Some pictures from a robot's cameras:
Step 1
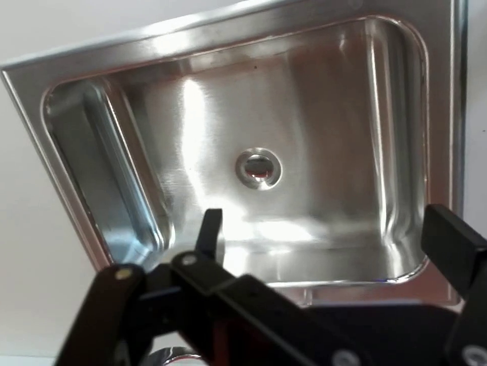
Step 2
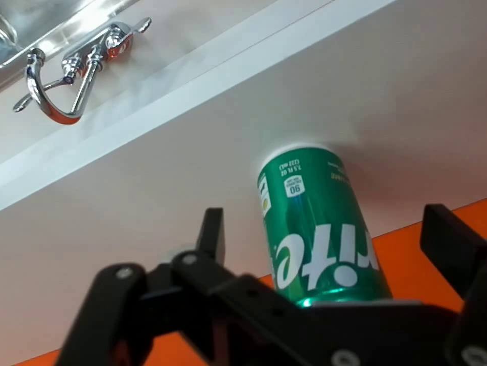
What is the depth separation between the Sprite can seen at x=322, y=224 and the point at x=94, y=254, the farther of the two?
107 mm
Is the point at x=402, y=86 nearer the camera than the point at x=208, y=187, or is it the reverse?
the point at x=402, y=86
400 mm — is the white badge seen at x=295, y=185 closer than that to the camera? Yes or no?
yes
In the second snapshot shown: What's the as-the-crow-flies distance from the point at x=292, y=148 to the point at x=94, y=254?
174 mm
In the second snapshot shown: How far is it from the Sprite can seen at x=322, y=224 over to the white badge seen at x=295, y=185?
29 mm
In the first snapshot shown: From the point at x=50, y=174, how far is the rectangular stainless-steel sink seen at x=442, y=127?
455 mm
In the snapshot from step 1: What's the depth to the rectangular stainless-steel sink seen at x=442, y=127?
342 mm
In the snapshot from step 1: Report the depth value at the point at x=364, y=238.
515 mm
